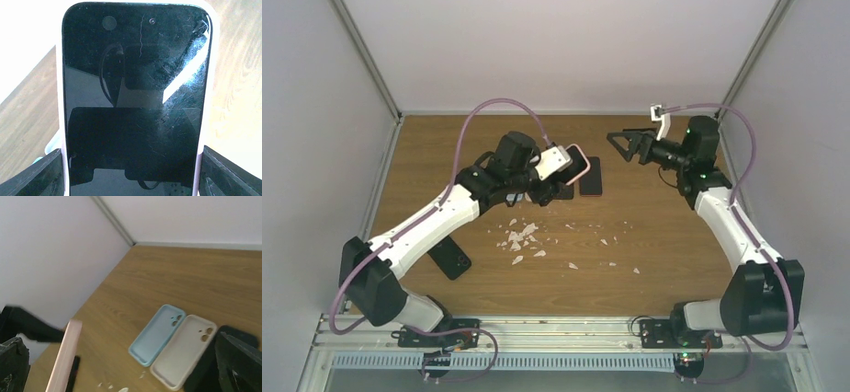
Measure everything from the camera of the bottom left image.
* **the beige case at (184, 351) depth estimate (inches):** 16.3
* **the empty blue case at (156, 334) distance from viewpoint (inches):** 19.3
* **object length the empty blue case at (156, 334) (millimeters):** 154
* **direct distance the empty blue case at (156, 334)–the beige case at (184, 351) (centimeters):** 8.9
